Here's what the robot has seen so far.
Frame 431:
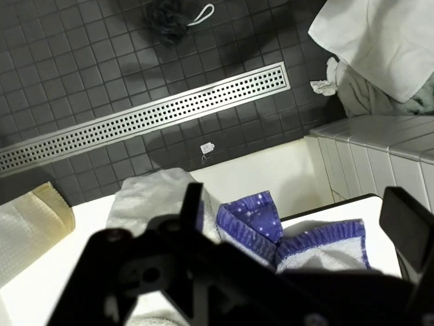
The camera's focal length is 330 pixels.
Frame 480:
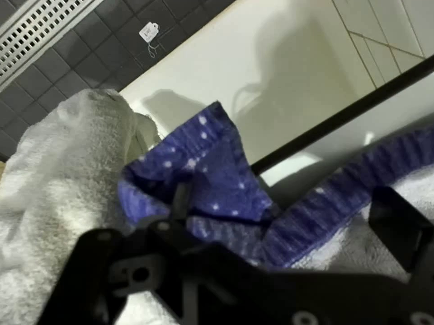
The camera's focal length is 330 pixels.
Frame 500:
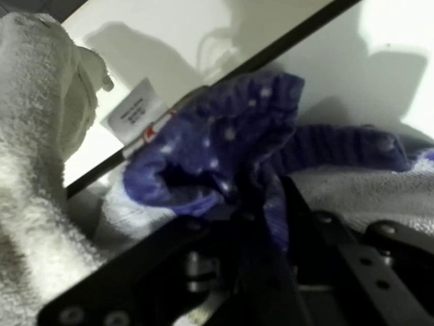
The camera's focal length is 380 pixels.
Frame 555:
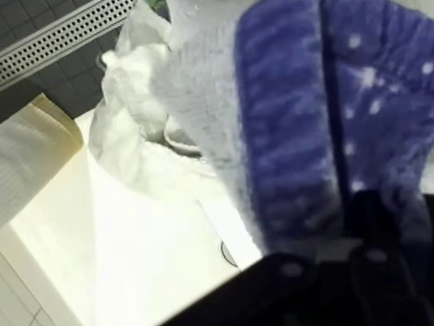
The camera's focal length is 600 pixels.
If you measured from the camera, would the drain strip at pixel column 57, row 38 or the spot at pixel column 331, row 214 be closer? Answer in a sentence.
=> From the camera's viewpoint, the closer of the drain strip at pixel column 57, row 38 and the spot at pixel column 331, row 214 is the spot at pixel column 331, row 214.
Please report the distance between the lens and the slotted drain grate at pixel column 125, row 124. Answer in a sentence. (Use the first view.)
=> The slotted drain grate at pixel column 125, row 124 is at a depth of 921 mm.
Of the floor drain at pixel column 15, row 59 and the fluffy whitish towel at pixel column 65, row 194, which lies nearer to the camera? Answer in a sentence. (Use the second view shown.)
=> Between the floor drain at pixel column 15, row 59 and the fluffy whitish towel at pixel column 65, row 194, the one that comes first in depth is the fluffy whitish towel.
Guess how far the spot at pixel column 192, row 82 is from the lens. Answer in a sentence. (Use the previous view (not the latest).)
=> The distance between the lens and the spot at pixel column 192, row 82 is 715 mm.
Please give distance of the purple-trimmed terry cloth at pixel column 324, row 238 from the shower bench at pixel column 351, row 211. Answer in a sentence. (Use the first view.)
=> The vector from the purple-trimmed terry cloth at pixel column 324, row 238 to the shower bench at pixel column 351, row 211 has a length of 50 mm.
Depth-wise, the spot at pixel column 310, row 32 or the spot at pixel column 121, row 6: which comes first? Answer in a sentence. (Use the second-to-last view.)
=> Out of the spot at pixel column 310, row 32 and the spot at pixel column 121, row 6, closest to the camera is the spot at pixel column 310, row 32.
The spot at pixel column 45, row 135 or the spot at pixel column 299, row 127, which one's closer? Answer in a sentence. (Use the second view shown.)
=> Looking at the spot at pixel column 299, row 127 and the spot at pixel column 45, row 135, the camera sits closer to the spot at pixel column 45, row 135.
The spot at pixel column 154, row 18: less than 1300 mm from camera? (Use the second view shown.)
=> Yes.
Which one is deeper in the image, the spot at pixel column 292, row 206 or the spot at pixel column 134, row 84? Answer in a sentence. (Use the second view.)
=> Between the spot at pixel column 292, row 206 and the spot at pixel column 134, row 84, the one that lies farther from the camera is the spot at pixel column 134, row 84.
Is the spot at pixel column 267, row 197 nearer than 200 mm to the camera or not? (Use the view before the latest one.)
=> Yes.
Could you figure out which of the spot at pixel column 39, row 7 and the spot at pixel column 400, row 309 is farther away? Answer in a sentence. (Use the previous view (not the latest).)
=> Comparing how far the spot at pixel column 39, row 7 and the spot at pixel column 400, row 309 are from the camera, the farther is the spot at pixel column 39, row 7.
